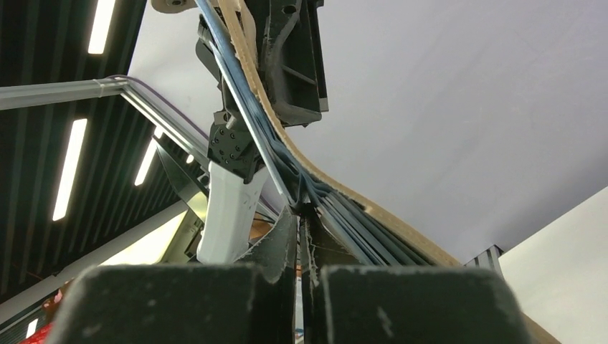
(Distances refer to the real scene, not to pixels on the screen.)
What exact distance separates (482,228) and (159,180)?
4.176 m

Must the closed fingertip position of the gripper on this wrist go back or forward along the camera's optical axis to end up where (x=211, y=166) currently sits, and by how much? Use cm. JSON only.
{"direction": "forward", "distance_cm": 19.5}

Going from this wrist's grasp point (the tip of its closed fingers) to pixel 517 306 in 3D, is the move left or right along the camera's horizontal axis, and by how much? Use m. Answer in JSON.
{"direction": "right", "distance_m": 0.024}

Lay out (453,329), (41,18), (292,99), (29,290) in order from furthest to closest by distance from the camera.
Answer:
(29,290)
(41,18)
(292,99)
(453,329)

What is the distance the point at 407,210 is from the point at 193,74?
581mm

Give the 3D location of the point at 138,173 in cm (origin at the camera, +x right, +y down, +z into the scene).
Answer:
(-191.7, 0.7, 361.3)

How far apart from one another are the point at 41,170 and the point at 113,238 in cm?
188.5

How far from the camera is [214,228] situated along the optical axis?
0.399 meters

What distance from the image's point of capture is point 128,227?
4.218 m

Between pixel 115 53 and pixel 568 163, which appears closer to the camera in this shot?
pixel 568 163

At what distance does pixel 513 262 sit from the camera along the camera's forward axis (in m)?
0.526

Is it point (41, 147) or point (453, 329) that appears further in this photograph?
point (41, 147)

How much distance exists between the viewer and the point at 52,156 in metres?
2.457

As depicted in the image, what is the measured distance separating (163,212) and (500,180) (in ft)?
15.718

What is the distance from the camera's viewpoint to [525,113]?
1.680 ft

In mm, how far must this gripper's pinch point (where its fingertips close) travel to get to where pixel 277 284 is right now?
107

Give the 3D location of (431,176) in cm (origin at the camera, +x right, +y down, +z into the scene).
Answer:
(25.5, 0.7, 61.1)

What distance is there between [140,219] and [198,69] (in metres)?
4.280

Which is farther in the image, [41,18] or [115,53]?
[115,53]

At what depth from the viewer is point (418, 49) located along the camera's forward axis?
1.766 ft

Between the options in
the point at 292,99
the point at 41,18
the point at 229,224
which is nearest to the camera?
the point at 292,99

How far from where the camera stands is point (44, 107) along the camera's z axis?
2141 millimetres

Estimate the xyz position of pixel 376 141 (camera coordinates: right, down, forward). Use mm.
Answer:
(151, -64, 628)

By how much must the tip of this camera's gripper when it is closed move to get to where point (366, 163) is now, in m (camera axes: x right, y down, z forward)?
(0.137, -0.038, 0.504)

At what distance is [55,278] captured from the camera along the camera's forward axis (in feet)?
11.596

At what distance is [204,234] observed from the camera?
1.357ft

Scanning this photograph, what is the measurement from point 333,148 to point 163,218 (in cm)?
449.5
